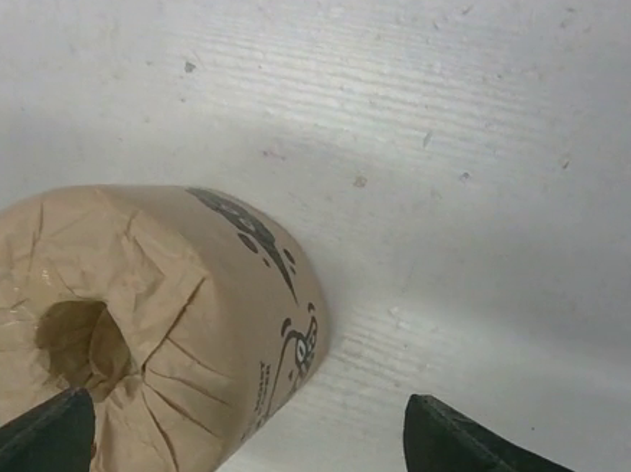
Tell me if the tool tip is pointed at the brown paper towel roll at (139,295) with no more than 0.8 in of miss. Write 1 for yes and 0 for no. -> 0
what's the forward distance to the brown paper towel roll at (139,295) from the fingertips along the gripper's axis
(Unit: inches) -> 1.7 in from the fingertips.
